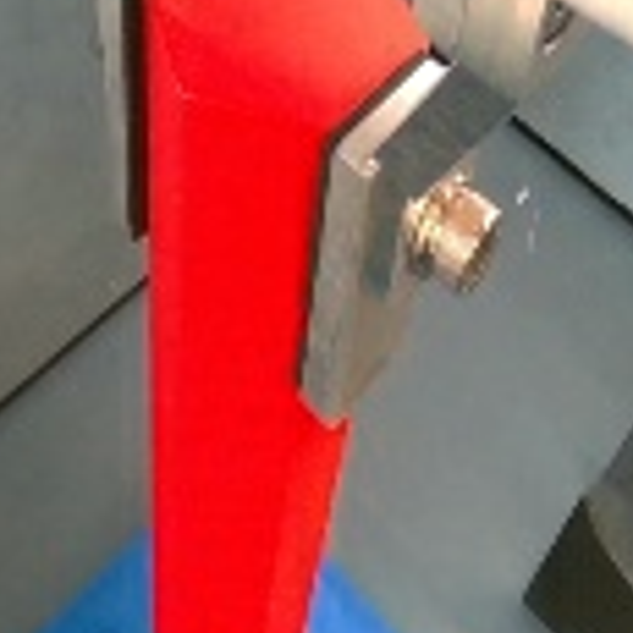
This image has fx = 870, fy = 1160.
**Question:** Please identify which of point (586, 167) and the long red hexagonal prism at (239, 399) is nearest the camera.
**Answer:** It's the long red hexagonal prism at (239, 399).

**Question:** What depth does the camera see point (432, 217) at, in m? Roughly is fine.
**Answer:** 0.12 m or so.

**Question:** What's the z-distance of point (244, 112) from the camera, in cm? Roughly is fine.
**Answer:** Approximately 12 cm.

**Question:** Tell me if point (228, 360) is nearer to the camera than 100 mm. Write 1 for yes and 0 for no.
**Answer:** 0

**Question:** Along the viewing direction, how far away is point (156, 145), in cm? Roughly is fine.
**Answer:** Its depth is about 14 cm.

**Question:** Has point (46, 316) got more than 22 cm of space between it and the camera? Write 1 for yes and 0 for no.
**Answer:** 1

